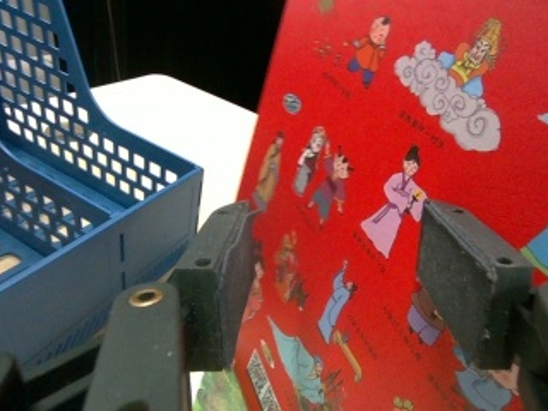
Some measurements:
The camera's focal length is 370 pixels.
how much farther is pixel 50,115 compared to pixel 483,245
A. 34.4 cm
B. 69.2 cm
A

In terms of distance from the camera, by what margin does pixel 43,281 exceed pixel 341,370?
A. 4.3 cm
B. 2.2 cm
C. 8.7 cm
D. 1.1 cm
A

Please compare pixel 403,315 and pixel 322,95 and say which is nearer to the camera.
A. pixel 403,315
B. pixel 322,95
A

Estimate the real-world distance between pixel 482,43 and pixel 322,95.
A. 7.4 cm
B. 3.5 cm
A

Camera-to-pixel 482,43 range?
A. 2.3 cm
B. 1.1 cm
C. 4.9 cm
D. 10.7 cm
D

